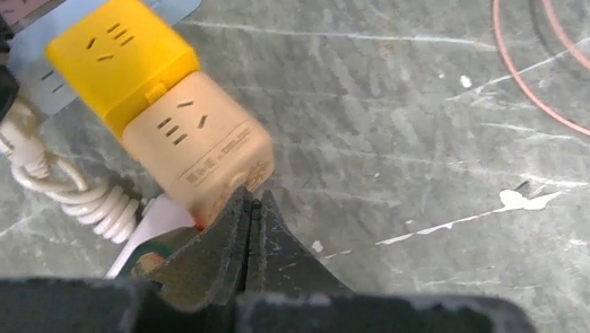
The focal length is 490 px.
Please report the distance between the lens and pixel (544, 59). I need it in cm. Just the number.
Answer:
30.9
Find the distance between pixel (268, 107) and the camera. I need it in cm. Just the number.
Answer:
32.5
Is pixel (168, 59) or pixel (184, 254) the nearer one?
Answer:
pixel (184, 254)
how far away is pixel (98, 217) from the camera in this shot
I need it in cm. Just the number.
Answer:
31.3
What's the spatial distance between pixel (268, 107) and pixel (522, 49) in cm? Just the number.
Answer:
16.7
